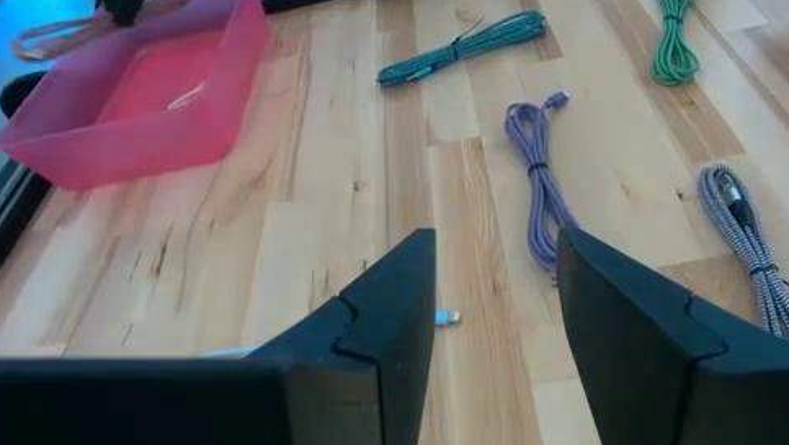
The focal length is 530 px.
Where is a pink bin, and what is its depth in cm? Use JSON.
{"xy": [108, 134], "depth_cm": 43.2}
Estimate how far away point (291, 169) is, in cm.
44.6
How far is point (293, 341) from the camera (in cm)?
6.2
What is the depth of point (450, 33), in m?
0.54
